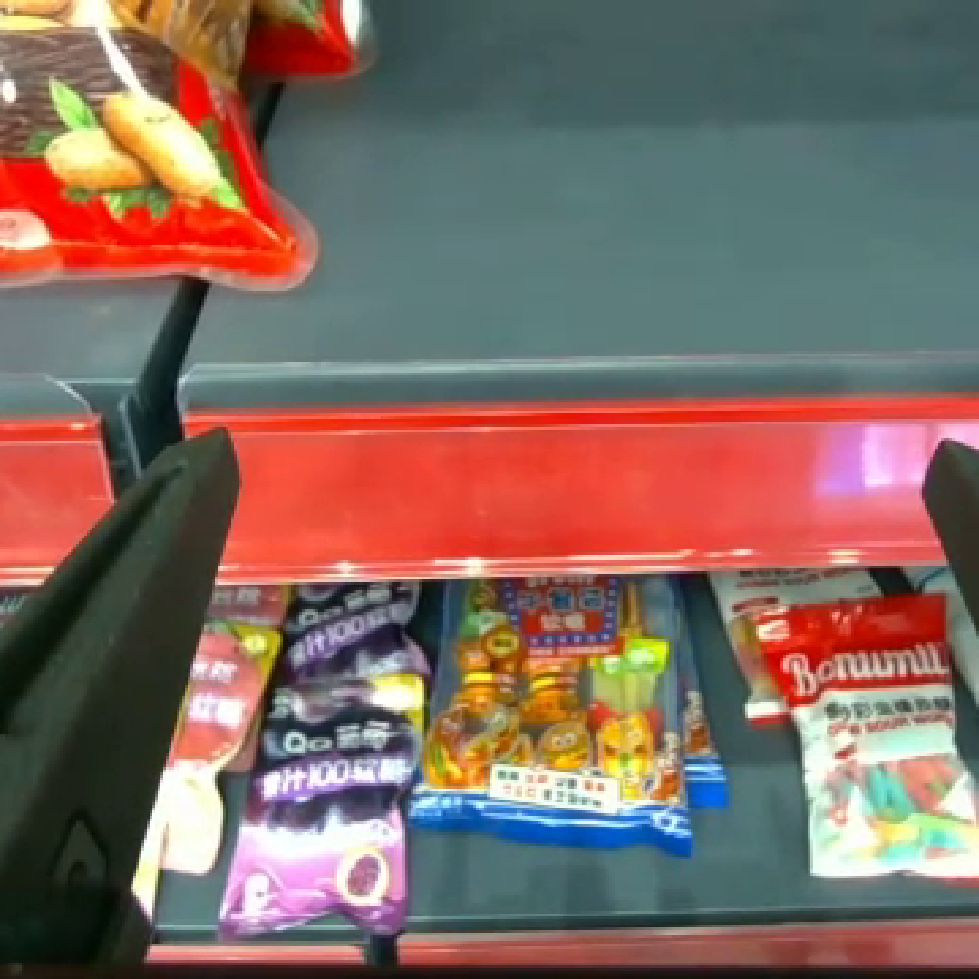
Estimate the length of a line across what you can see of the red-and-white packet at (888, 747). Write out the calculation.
Real span ≈ 14.4 cm
Opposite edges: (854, 601), (917, 873)
Span in the image = √((917 − 854)² + (873 − 601)²) = 279 px
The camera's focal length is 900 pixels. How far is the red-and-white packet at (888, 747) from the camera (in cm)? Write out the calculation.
Distance from the camera = focal length × real span / span in the image = 900 × 14.4 / 279 = 46.5 cm
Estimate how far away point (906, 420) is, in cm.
17.3
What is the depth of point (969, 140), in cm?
24.2
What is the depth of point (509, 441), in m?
0.175
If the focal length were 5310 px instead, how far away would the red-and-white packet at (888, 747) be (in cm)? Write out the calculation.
Distance from the camera = focal length × real span / span in the image = 5310 × 14.4 / 279 = 274.1 cm
